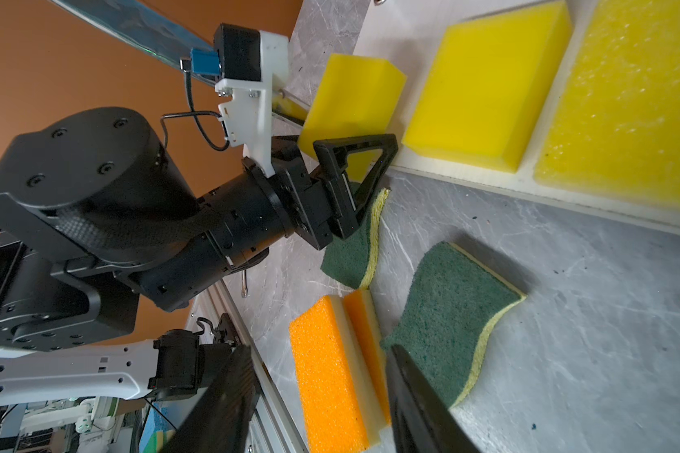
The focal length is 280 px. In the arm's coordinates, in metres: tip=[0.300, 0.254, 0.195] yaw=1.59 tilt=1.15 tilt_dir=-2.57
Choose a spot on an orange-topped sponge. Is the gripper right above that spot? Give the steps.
Orange-topped sponge: pixel (341, 411)
Going straight down, the gripper lands at: (507, 344)
Offset right in the picture ≈ -0.116 m
Offset up in the picture ≈ -0.047 m
Picture right, in the arm's axes = (cos(yaw), sin(yaw)) = (cos(1.59), sin(1.59)) = (-0.019, 1.000)
Picture up, in the arm's axes = (-sin(yaw), cos(yaw)) = (-1.000, -0.019)
Move = offset right × picture right + offset up × picture up = -0.116 × (-0.019, 1.000) + (-0.047) × (-1.000, -0.019) = (0.049, -0.115) m
Goal = tip + move = (0.300, 0.254) + (0.049, -0.115) = (0.349, 0.139) m
Length of the move = √(0.049² + (-0.115)²) = 0.125 m
Lined up (within 0.02 m)? 0.125 ≥ 0.02, so no
